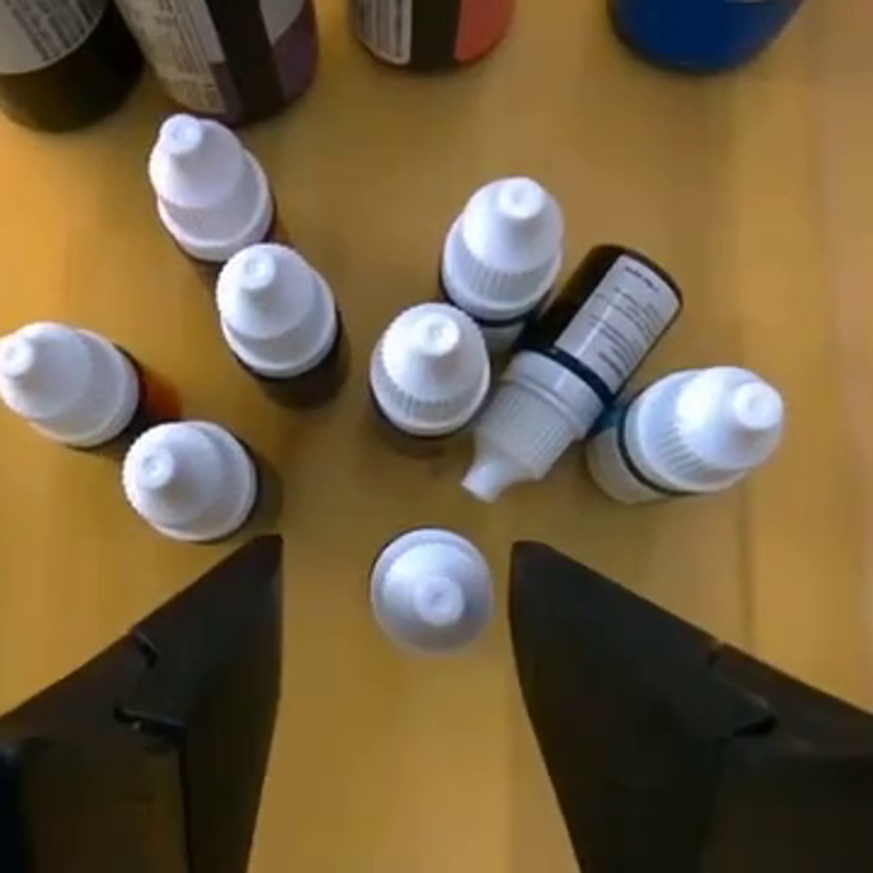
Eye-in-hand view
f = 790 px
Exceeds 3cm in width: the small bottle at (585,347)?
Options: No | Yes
No
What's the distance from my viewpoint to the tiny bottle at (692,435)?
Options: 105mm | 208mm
105mm
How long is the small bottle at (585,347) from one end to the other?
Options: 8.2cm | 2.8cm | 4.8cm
4.8cm
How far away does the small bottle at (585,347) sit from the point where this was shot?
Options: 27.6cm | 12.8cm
12.8cm
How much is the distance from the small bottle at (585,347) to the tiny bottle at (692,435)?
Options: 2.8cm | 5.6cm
2.8cm
